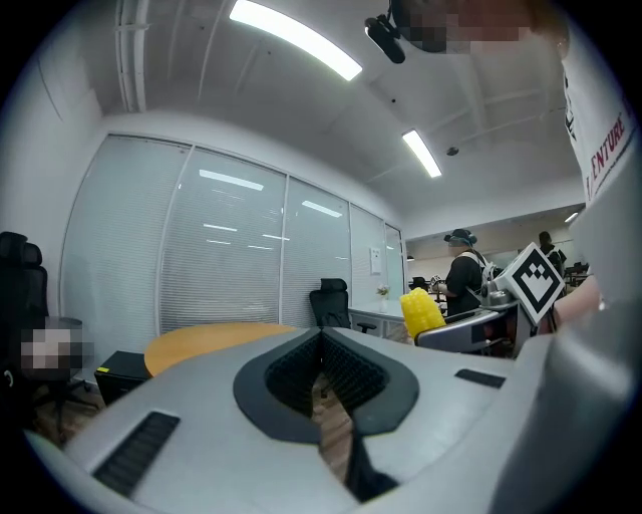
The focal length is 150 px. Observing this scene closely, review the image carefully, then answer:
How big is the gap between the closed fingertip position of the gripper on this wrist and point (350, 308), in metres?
1.886

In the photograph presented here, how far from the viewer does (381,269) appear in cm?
263.2

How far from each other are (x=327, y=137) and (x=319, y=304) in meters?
2.742

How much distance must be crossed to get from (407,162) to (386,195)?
0.906m

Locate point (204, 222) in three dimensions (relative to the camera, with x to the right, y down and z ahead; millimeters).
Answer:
(-1000, -278, 1098)

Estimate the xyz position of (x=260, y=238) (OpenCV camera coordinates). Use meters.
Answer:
(-0.582, -0.157, 1.397)

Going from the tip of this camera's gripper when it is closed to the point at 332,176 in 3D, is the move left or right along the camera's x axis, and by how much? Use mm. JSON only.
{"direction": "right", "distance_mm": 177}

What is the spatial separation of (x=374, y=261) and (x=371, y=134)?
89.68 inches

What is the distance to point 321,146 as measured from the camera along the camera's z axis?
2.169m

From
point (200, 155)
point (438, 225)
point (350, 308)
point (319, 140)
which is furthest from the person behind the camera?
point (438, 225)

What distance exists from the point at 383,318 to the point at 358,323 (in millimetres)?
274

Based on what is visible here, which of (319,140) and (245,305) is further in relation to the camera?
(319,140)

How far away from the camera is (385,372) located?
0.057 m

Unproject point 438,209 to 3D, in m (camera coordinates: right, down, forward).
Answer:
(2.865, -1.102, 3.044)

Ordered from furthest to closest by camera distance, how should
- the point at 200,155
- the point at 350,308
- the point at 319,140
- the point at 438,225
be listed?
the point at 438,225
the point at 319,140
the point at 350,308
the point at 200,155

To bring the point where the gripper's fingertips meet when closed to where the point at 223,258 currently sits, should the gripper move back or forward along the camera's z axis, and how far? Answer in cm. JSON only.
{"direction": "forward", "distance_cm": 105.6}

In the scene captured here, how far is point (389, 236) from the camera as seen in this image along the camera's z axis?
306.3cm

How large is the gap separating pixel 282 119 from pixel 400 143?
212.1 centimetres

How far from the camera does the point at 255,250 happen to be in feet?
4.430

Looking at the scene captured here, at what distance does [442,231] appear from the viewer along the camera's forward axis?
9.523ft

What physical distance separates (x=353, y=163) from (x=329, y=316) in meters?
2.739

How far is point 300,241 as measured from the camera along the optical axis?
5.435 ft

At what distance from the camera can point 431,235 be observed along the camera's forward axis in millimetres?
3119

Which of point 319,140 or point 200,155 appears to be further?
point 319,140

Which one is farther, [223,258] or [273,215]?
[273,215]

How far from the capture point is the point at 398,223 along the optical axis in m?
3.518

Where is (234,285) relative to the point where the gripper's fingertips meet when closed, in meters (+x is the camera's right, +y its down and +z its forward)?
(-0.754, 0.214, 1.081)
